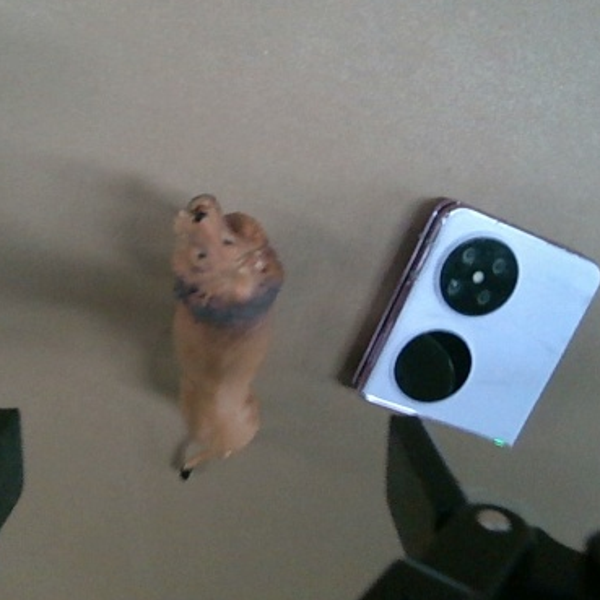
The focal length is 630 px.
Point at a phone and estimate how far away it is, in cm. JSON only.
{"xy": [491, 300], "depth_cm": 22.9}
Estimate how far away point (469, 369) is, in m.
0.235
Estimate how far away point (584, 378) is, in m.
0.265
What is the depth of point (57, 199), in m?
0.226
